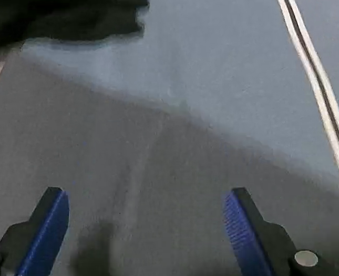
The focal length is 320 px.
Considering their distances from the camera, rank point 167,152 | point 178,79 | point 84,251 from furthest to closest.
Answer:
1. point 178,79
2. point 167,152
3. point 84,251

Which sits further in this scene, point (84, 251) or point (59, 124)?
point (59, 124)

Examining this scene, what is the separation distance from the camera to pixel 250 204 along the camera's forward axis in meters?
0.101

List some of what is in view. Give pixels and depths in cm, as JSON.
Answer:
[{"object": "bed", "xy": [225, 7], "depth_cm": 25.2}]

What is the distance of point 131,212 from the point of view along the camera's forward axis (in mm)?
153

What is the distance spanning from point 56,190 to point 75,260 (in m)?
0.054

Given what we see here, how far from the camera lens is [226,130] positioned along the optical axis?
0.191m

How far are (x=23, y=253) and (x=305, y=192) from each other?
0.420 ft

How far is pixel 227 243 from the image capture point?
141 millimetres

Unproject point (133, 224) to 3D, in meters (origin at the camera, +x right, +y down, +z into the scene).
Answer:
(-0.016, 0.041, 0.149)

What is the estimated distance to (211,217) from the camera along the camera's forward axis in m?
0.149

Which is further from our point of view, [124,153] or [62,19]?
[62,19]

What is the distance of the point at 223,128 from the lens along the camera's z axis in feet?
0.629

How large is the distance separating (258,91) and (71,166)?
0.414 feet

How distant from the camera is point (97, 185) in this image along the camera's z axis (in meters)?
0.163

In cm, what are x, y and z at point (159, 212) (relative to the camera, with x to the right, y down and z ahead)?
(-0.5, 3.6, 15.2)

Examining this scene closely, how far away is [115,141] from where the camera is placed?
177 mm

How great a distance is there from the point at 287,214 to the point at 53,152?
12.8 cm
